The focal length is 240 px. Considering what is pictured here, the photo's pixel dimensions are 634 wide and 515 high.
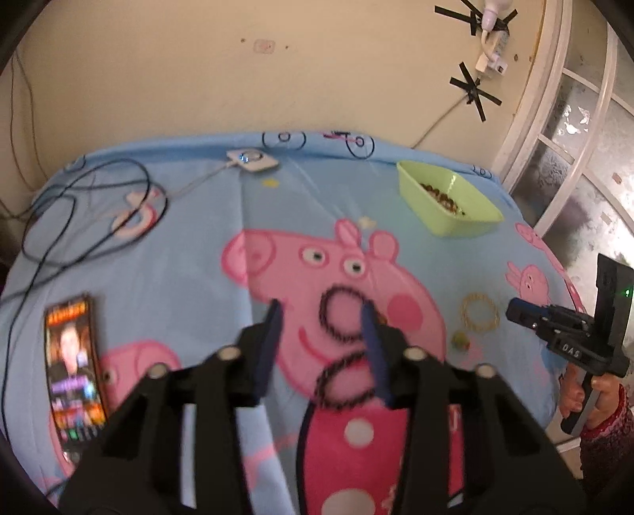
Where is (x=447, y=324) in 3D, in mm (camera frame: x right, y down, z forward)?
(139, 80, 233)

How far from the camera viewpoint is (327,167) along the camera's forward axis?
0.420 meters

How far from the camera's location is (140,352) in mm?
150

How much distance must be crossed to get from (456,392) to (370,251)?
9.13 inches

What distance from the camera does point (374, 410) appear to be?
16.3 centimetres

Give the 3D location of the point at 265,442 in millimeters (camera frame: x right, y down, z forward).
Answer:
(-39, 136, 131)

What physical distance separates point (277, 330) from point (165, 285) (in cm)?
16.5

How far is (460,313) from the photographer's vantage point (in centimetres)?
24.6

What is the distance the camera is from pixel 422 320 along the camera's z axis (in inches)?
9.15

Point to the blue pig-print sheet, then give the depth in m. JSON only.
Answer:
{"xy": [197, 253], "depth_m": 0.236}

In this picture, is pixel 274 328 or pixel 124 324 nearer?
pixel 274 328

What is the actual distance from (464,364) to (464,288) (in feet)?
0.352

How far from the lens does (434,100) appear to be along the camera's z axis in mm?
446

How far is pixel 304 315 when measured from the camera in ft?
0.705

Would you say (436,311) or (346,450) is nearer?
(346,450)

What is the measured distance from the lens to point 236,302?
208 mm

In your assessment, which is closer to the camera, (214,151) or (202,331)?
(202,331)

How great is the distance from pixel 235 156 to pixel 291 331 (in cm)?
31.4
